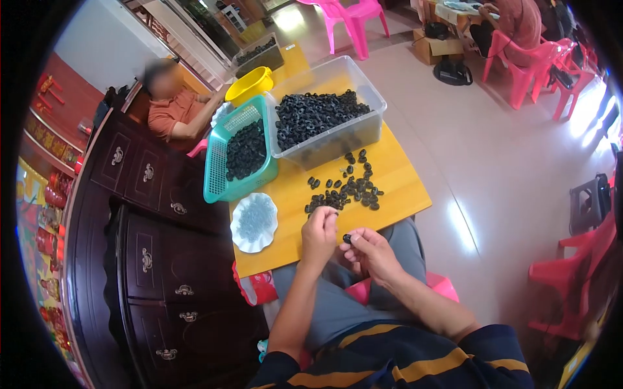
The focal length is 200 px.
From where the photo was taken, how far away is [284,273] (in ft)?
1.87

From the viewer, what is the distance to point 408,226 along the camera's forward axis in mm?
496

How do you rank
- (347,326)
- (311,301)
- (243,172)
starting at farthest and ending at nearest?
(243,172) → (347,326) → (311,301)

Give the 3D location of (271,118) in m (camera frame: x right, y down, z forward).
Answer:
(-0.151, -0.215, 0.517)

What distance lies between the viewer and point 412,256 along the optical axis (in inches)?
18.14

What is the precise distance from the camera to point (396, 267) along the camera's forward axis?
0.33m

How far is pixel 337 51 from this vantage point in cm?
151.3

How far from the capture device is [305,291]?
38.5cm

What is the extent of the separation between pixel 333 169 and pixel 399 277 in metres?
0.34

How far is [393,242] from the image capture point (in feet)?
1.57

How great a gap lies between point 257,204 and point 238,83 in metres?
0.61

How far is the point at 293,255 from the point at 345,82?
2.049 feet

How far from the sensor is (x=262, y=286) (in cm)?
88.6

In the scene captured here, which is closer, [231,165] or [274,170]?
[274,170]

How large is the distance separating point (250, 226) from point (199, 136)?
0.71 meters

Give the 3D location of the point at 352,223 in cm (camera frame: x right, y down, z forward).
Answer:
(6.7, 6.7, 48.3)

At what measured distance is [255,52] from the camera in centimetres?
88.6

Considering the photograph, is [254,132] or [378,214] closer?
[378,214]

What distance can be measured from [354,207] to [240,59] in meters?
1.12

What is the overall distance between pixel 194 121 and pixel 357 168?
871 millimetres

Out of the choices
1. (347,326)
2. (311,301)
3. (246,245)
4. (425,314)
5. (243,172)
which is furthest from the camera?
(243,172)

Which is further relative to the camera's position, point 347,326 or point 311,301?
point 347,326

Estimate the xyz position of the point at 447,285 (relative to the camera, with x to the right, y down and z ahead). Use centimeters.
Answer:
(27.5, 20.2, 35.4)
